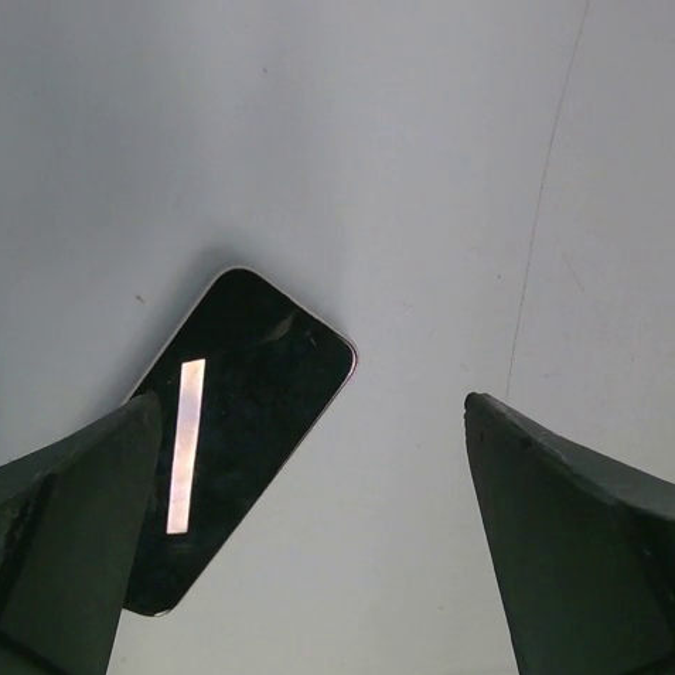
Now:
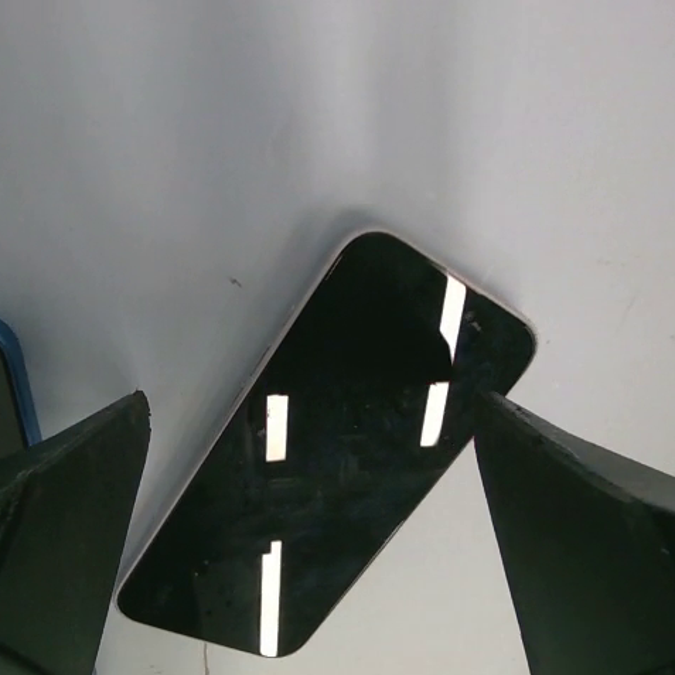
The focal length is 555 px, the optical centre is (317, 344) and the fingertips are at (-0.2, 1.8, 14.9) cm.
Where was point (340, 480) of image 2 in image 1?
[212, 457]
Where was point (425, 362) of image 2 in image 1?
[275, 366]
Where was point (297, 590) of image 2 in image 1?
[174, 552]
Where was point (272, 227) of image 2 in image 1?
[167, 260]
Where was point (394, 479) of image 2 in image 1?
[252, 459]
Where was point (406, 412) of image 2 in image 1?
[262, 404]
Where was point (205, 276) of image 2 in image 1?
[116, 291]
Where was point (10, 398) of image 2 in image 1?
out of view
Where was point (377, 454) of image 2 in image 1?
[239, 438]
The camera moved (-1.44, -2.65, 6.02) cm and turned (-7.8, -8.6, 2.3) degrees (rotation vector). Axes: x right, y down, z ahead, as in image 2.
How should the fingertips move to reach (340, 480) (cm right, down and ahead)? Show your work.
Match in image 1: (212, 457)
Lens distortion: small
Without the rotation = (212, 457) rotated by (7.8, 8.6, -2.3) degrees = (301, 381)
Disparity in y = 381 - 480 = -99 px
Pixels from centre = 381 - 344 = 37 px
Depth = (focal length · move down - pixels from centre · move ahead) / disparity = (555 · (-2.65) - 37 · 6.02) / (-99) = (-1470.75 - 222.74) / (-99) = -1693.49 / (-99) = 17.1 cm
Right of the camera = (x - centre x) · depth / focal length = (340 - 317) · 17.1 / 555 = 0.7 cm
Down from the camera = (y - centre y) · depth / focal length = (480 - 344) · 17.1 / 555 = 4.2 cm
From the fingertips = (right, down, depth) - fingertips = (0.7, 4.2, 17.1) - (-0.2, 1.8, 14.9) = (0.9, 2.4, 2.2) cm
Between the fingers? no
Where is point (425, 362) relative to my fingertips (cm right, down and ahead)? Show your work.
Match in image 1: (275, 366)
Lens distortion: small
Without the rotation = (275, 366) rotated by (7.8, 8.6, -2.3) degrees = (358, 290)
Disparity in y = 290 - 362 = -72 px
Pixels from centre = 290 - 344 = -54 px
Depth = (focal length · move down - pixels from centre · move ahead) / disparity = (555 · (-2.65) - (-54) · 6.02) / (-72) = (-1470.75 - (-325.08)) / (-72) = -1145.67 / (-72) = 15.9 cm
Right of the camera = (x - centre x) · depth / focal length = (425 - 317) · 15.9 / 555 = 3.1 cm
Down from the camera = (y - centre y) · depth / focal length = (362 - 344) · 15.9 / 555 = 0.5 cm
From the fingertips = (right, down, depth) - fingertips = (3.1, 0.5, 15.9) - (-0.2, 1.8, 14.9) = (3.3, -1.3, 1.0) cm
Between the fingers? maybe
